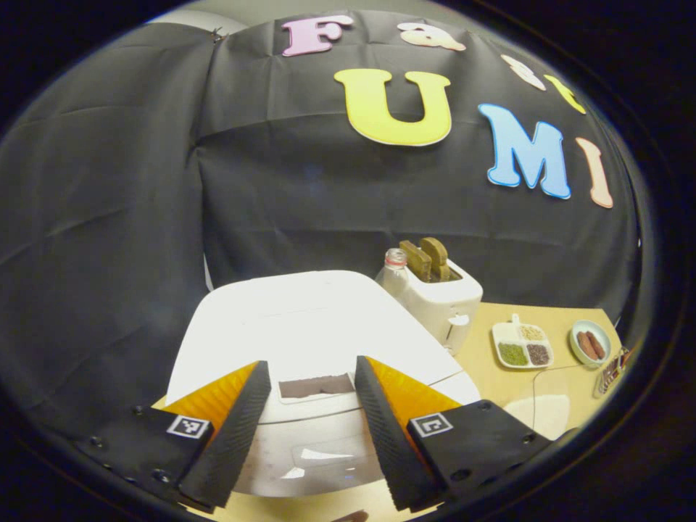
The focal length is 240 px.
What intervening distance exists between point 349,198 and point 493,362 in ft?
2.133

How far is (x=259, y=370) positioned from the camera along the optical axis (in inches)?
4.87

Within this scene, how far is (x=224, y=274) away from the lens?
84.4 cm

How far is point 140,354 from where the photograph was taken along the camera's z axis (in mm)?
461

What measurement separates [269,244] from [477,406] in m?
0.792

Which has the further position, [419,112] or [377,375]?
[419,112]

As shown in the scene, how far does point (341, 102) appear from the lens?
549mm

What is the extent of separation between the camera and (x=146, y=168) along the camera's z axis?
1.529 ft

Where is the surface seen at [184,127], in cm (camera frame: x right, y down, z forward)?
(-57.4, -58.2, 56.1)

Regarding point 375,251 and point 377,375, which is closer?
point 377,375

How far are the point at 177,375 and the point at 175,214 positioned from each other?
731 millimetres

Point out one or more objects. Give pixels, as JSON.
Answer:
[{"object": "white rice cooker", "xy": [310, 325]}]

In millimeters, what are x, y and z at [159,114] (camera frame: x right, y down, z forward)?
(-609, -594, 435)

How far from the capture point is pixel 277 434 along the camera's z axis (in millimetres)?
94

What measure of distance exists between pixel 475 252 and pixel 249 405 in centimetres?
76.0

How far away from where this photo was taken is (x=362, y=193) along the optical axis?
2.196ft

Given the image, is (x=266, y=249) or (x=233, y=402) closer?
(x=233, y=402)

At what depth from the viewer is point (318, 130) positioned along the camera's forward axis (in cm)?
60.0
